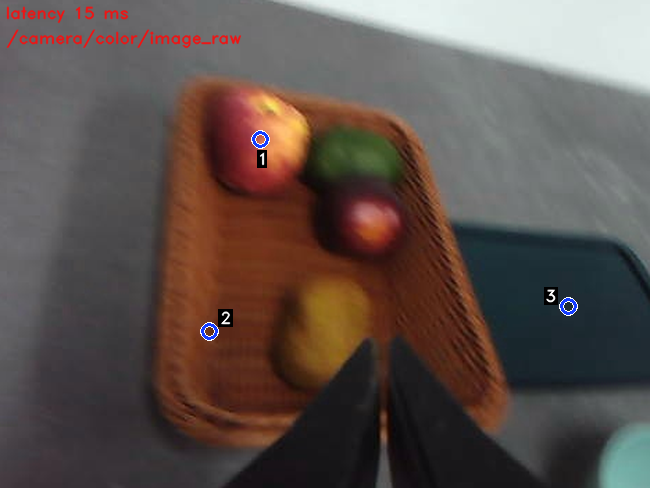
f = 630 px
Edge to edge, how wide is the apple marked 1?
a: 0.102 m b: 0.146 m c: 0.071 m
c
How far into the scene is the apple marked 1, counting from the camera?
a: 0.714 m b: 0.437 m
b
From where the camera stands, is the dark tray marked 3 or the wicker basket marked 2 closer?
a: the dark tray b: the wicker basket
b
